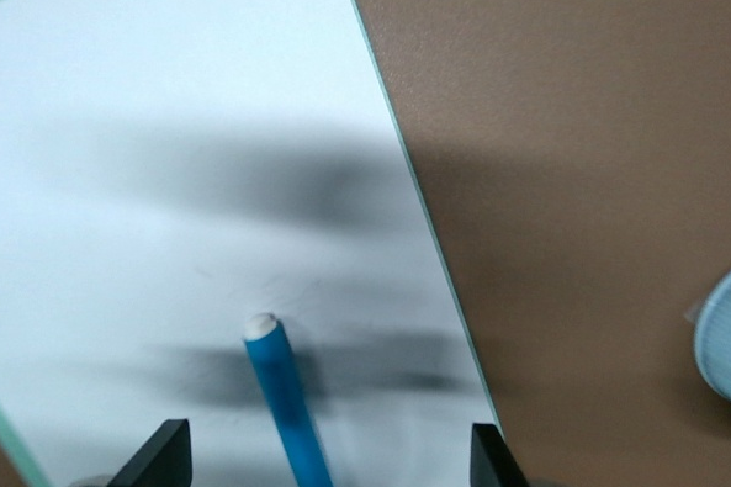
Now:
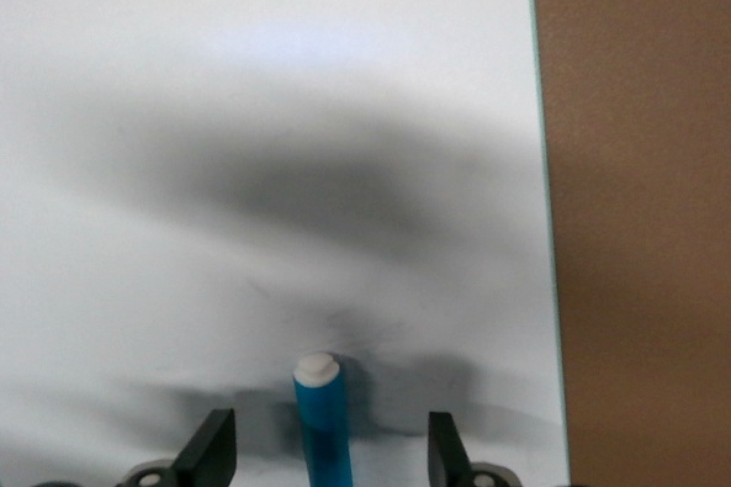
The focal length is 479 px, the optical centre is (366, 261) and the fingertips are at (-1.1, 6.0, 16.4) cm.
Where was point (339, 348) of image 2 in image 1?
[276, 308]
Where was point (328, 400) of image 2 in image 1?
[271, 347]
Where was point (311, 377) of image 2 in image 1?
[255, 332]
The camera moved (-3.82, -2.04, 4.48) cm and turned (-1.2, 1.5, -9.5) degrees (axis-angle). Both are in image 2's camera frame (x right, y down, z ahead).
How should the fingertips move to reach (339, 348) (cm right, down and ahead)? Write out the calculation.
Match in image 1: (276, 308)
Lens distortion: small
Without the rotation = (276, 308) rotated by (1.2, -1.5, 9.5) degrees = (257, 282)
Shift in x = 257 − 339 = -82 px
Pixels from centre = 257 − 366 = -109 px
Depth = (focal length × move right − pixels from centre × move ahead) / shift = (479 × (-3.82) − (-109) × 4.48) / (-82) = (-1829.78 − (-488.32)) / (-82) = -1341.46 / (-82) = 16.4 cm
Right of the camera = (x − centre x) × depth / focal length = (339 − 366) × 16.4 / 479 = -0.9 cm
Down from the camera = (y − centre y) × depth / focal length = (348 − 261) × 16.4 / 479 = 3.0 cm
From the fingertips = (right, down, depth) − fingertips = (-0.9, 3.0, 16.4) − (-1.1, 6.0, 16.4) = (0.2, -3.0, 0.0) cm
Between the fingers? no
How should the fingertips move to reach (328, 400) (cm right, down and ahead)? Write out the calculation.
Match in image 1: (271, 347)
Lens distortion: small
Without the rotation = (271, 347) rotated by (1.2, -1.5, 9.5) degrees = (246, 319)
Shift in x = 246 − 328 = -82 px
Pixels from centre = 246 − 366 = -120 px
Depth = (focal length × move right − pixels from centre × move ahead) / shift = (479 × (-3.82) − (-120) × 4.48) / (-82) = (-1829.78 − (-537.6)) / (-82) = -1292.18 / (-82) = 15.8 cm
Right of the camera = (x − centre x) × depth / focal length = (328 − 366) × 15.8 / 479 = -1.3 cm
Down from the camera = (y − centre y) × depth / focal length = (400 − 261) × 15.8 / 479 = 4.6 cm
From the fingertips = (right, down, depth) − fingertips = (-1.3, 4.6, 15.8) − (-1.1, 6.0, 16.4) = (-0.2, -1.4, -0.6) cm
Between the fingers? maybe
